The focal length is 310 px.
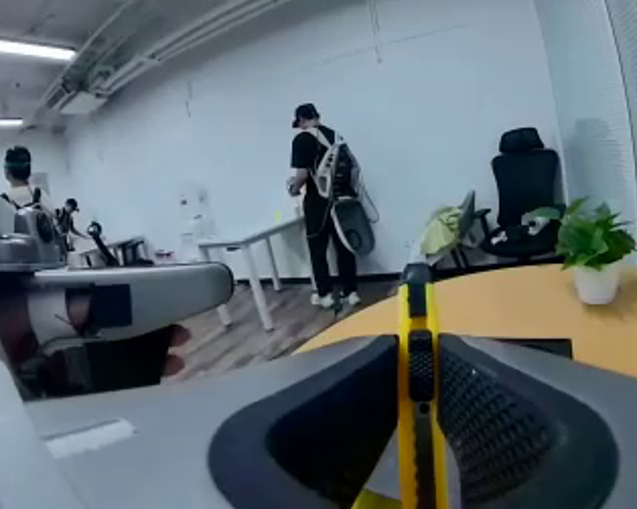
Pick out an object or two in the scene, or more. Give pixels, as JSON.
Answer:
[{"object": "yellow utility knife", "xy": [416, 426]}]

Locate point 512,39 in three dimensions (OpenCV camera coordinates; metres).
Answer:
(1.376, -1.594, 1.595)

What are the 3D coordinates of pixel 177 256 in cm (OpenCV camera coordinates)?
(-176.2, 6.9, 399.2)

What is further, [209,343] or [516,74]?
[209,343]

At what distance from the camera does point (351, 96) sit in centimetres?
243.8

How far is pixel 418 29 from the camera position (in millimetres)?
1959

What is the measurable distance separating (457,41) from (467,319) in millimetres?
2289

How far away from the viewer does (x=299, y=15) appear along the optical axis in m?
2.455

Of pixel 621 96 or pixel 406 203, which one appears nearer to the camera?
pixel 621 96

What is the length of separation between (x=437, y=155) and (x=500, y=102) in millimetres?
664

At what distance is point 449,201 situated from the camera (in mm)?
2297

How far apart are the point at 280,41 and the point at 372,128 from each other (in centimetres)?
133.8

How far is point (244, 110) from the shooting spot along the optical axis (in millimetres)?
3060

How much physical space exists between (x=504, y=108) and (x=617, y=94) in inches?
50.31

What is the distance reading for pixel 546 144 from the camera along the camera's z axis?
1720 mm

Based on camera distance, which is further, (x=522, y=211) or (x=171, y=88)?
(x=171, y=88)

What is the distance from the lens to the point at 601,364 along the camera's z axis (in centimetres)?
33.8

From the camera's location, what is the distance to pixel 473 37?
1.753 metres
